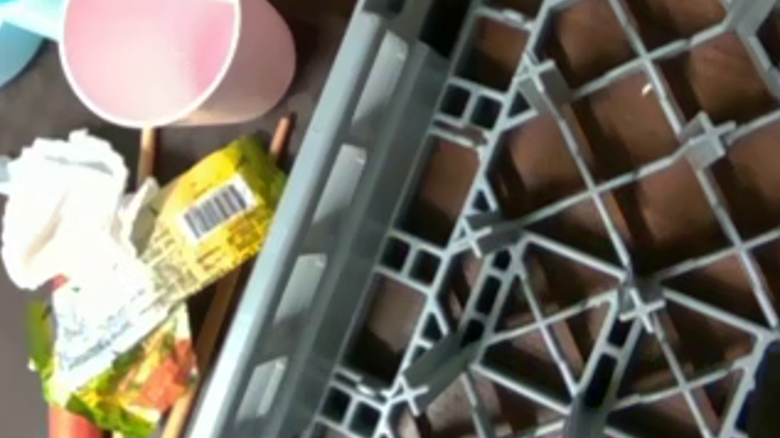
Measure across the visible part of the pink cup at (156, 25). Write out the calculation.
Physical size ≈ 8.6 cm
Edges: (65, 25), (286, 25)
Apparent size = 286 - 65 = 221 px
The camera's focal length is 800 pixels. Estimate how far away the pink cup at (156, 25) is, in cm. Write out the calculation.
Distance from the camera = focal length * physical size / apparent size = 800 * 8.6 / 221 = 31.1 cm
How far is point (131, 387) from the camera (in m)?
0.33
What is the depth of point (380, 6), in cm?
26.2
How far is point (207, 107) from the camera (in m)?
0.30
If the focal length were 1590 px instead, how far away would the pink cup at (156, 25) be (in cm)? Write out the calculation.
Distance from the camera = focal length * physical size / apparent size = 1590 * 8.6 / 221 = 61.9 cm
